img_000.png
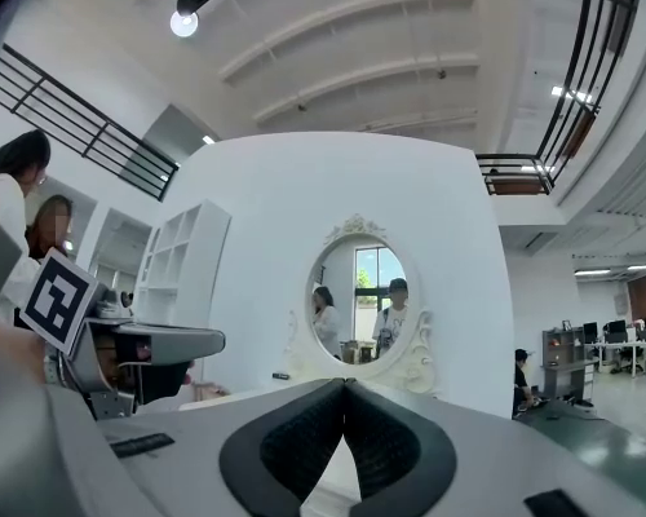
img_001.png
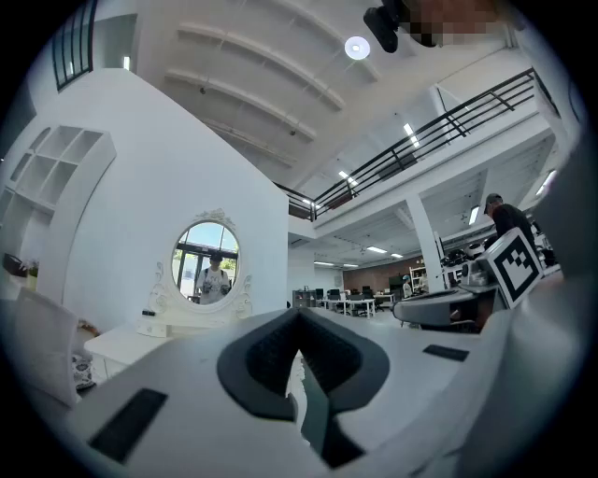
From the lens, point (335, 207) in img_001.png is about 373.6 cm away.
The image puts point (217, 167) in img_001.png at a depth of 105.9 cm.
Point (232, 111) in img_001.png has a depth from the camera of 335.3 cm.
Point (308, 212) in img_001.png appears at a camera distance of 423.1 cm.
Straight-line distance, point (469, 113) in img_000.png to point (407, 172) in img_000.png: 489.7 cm.
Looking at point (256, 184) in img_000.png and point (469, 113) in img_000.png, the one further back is point (469, 113) in img_000.png.
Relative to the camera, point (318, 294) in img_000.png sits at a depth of 91.1 cm.
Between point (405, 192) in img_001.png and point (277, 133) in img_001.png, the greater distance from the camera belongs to point (277, 133) in img_001.png.
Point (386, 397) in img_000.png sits 7.4 cm from the camera.
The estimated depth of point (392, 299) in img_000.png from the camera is 74.8 cm.
